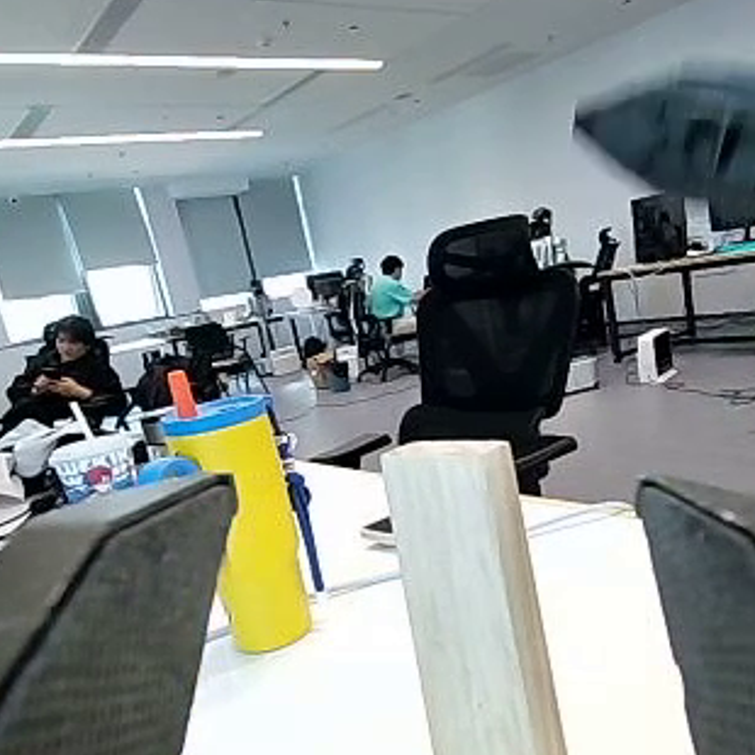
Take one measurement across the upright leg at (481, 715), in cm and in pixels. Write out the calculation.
Physical span ≈ 3.7 cm
Endpoints: (429, 725), (556, 701)
Span in the image = √((556 - 429)² + (725 - 701)²) = 129 px
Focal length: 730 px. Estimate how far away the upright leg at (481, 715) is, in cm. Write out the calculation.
Distance = focal length × physical span / span in the image = 730 × 3.7 / 129 = 20.9 cm
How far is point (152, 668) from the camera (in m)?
0.077
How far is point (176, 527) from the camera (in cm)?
8.3
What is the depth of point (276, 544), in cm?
60.6
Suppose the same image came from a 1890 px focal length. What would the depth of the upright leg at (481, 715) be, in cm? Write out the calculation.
Distance = focal length × physical span / span in the image = 1890 × 3.7 / 129 = 54.2 cm
